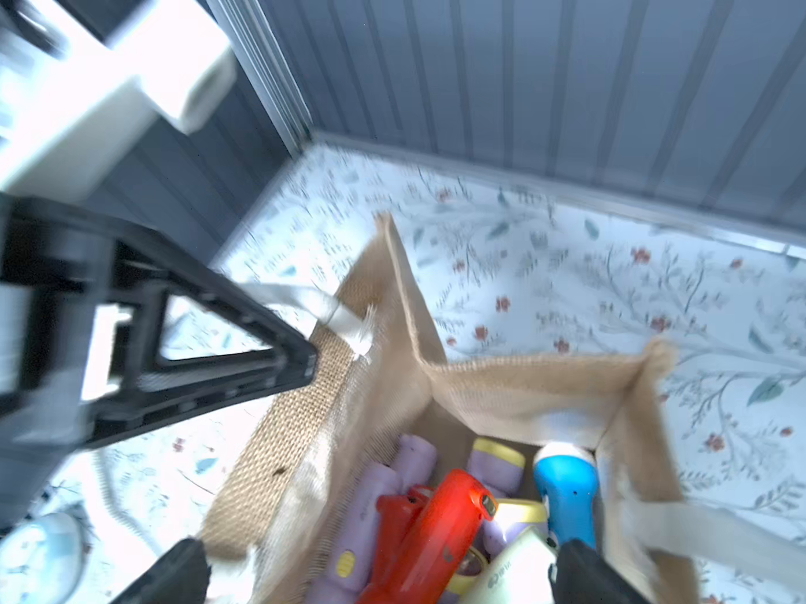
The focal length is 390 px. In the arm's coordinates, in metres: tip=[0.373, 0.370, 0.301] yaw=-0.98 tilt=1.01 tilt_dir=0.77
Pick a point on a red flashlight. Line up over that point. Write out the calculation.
Red flashlight: at (422, 558)
Where the gripper would land: (465, 574)
Error right in the image ≈ -0.020 m
Error up in the image ≈ 0.008 m
Image right, in the arm's axes = (cos(yaw), sin(yaw)) = (cos(-0.98), sin(-0.98)) = (0.557, -0.830)
Image up, in the arm's axes = (-sin(yaw), cos(yaw)) = (0.830, 0.557)
Move = error right × image right + error up × image up = -0.020 × (0.557, -0.830) + 0.008 × (0.830, 0.557) = (-0.005, 0.021) m
Target = tip + move = (0.373, 0.370) + (-0.005, 0.021) = (0.368, 0.391) m
Length of the move = √((-0.005)² + 0.021²) = 0.022 m
Lined up already (within 0.02 m)? 0.022 ≥ 0.02, so no
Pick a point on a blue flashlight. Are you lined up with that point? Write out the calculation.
Blue flashlight: at (567, 493)
Where the gripper would land: (465, 574)
Error right in the image ≈ 0.074 m
Error up in the image ≈ 0.048 m
Image right, in the arm's axes = (cos(yaw), sin(yaw)) = (cos(-0.98), sin(-0.98)) = (0.557, -0.830)
Image up, in the arm's axes = (-sin(yaw), cos(yaw)) = (0.830, 0.557)
Move = error right × image right + error up × image up = 0.074 × (0.557, -0.830) + 0.048 × (0.830, 0.557) = (0.081, -0.035) m
Target = tip + move = (0.373, 0.370) + (0.081, -0.035) = (0.454, 0.335) m
Length of the move = √(0.081² + (-0.035)²) = 0.088 m
Lined up (within 0.02 m)? 0.088 ≥ 0.02, so no
